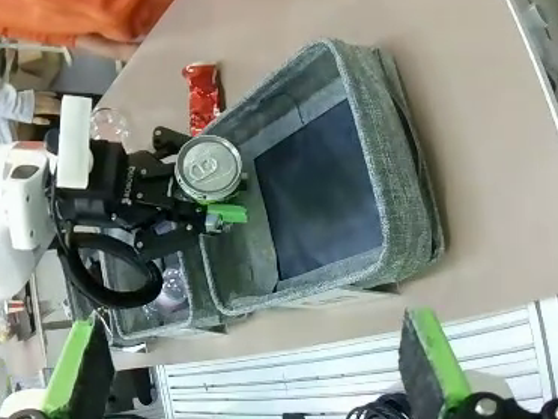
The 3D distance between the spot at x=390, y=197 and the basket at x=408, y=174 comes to 3.8 centimeters.
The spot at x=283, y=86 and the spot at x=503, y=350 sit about 39.5 centimeters from each other.
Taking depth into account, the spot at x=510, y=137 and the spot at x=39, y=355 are 245.2 centimeters apart.
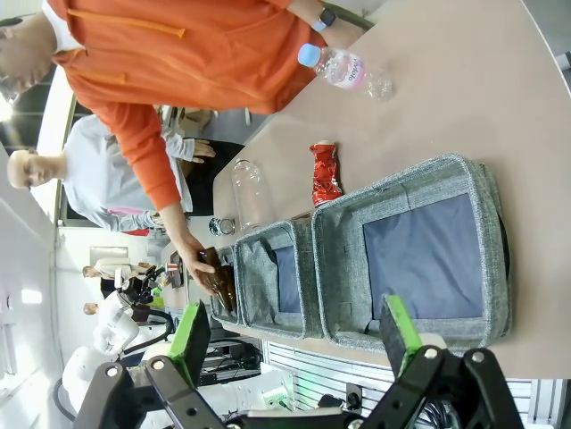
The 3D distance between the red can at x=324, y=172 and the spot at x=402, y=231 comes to 20.1 centimeters.
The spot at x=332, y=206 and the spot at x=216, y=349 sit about 234.3 centimeters from each other.
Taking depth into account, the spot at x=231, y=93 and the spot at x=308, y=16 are 25.7 centimeters apart.
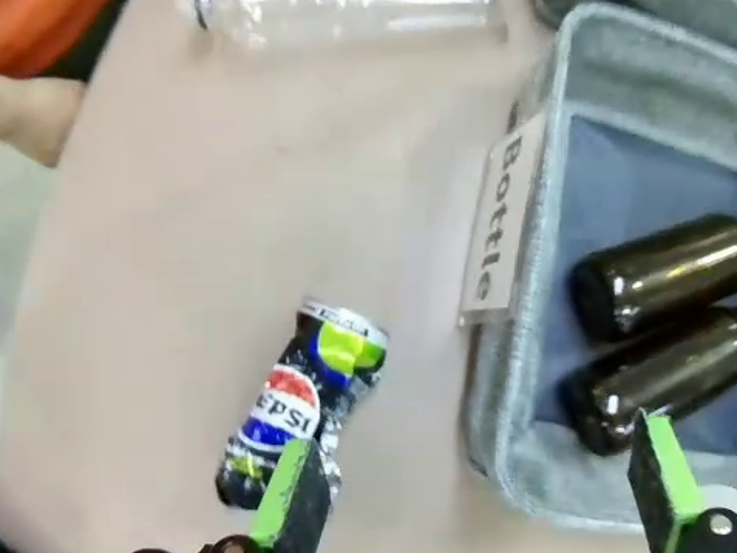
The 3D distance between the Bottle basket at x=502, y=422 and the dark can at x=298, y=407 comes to 11.0 centimeters.
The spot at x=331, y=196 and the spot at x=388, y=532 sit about 21.5 centimeters from each other.
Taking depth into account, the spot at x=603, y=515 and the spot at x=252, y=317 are 23.7 centimeters apart.
